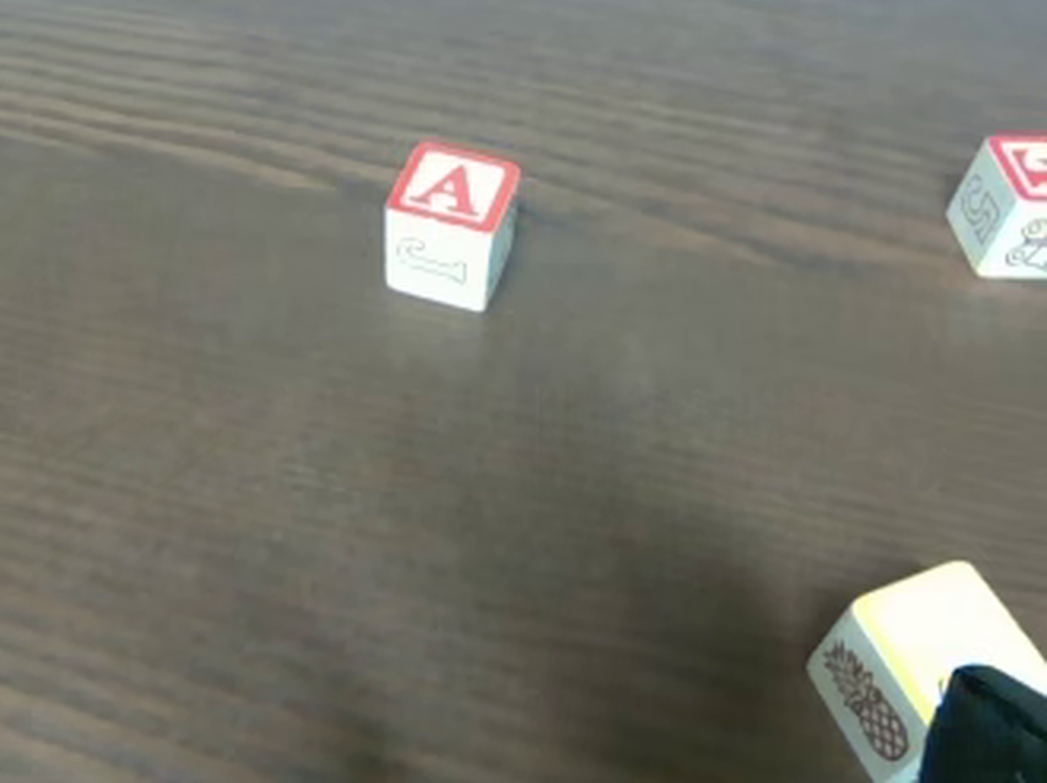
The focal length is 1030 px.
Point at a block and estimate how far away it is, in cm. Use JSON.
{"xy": [928, 626], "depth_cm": 19.9}
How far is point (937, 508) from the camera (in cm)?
25.4
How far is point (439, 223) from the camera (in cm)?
26.8
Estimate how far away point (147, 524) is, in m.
0.242
